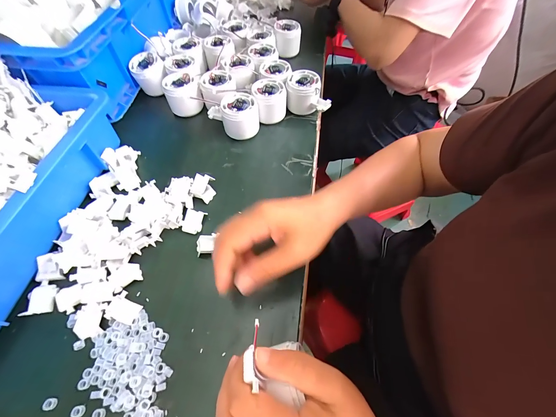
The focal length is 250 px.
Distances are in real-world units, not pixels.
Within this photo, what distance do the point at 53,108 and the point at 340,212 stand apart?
1.385 feet

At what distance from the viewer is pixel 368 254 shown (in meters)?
0.485

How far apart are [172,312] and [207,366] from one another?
0.222 feet

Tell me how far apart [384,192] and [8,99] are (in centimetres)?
50.8

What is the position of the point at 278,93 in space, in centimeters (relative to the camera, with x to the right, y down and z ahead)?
(0.2, -18.3, 39.2)

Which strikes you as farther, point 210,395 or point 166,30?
point 166,30

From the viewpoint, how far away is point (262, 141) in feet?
1.334

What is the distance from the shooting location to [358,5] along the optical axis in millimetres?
504

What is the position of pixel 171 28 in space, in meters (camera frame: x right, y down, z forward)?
(-0.239, -0.405, 0.551)

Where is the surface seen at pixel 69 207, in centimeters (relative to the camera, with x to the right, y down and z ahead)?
(-26.7, -0.1, 31.5)

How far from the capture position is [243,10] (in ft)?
2.105

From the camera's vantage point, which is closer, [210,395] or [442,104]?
[210,395]

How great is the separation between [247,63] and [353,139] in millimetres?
417

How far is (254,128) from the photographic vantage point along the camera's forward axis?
0.400 meters

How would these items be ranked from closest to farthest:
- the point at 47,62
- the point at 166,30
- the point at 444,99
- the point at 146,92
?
the point at 47,62 < the point at 146,92 < the point at 166,30 < the point at 444,99

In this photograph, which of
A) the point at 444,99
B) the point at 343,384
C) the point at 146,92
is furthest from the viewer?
the point at 444,99

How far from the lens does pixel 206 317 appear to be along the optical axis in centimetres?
26.9

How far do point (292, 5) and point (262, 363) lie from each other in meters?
0.806

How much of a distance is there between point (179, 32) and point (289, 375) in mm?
676

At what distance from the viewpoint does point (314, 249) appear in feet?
0.760

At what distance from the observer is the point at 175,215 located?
318 millimetres

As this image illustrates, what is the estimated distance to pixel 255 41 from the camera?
48.3 centimetres

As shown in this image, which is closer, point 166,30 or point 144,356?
point 144,356
